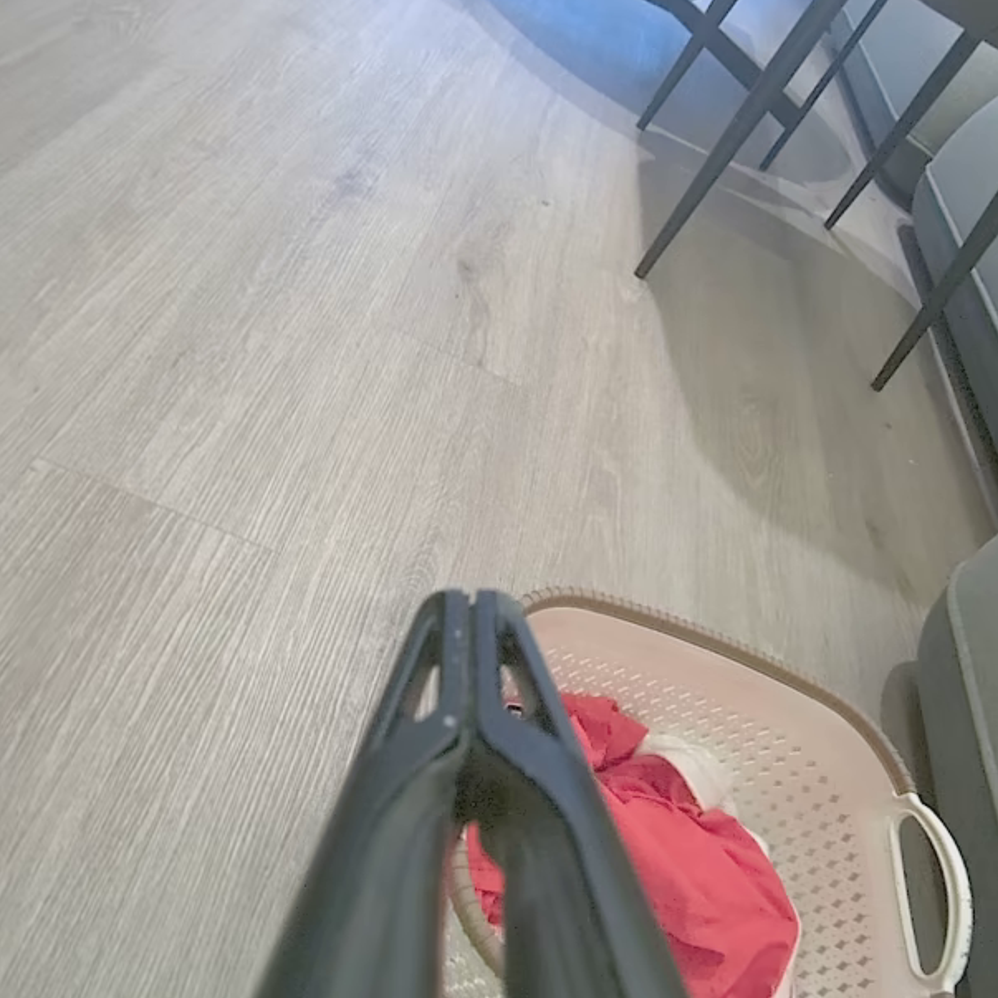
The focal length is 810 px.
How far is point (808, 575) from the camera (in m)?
0.814
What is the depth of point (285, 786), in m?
0.498
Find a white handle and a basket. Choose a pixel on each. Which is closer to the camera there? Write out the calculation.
White handle: at (939, 978), depth ≈ 41.3 cm
Basket: at (821, 788), depth ≈ 51.8 cm
Depths: 41.3 < 51.8
Closer to the camera: white handle
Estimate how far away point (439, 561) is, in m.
0.653
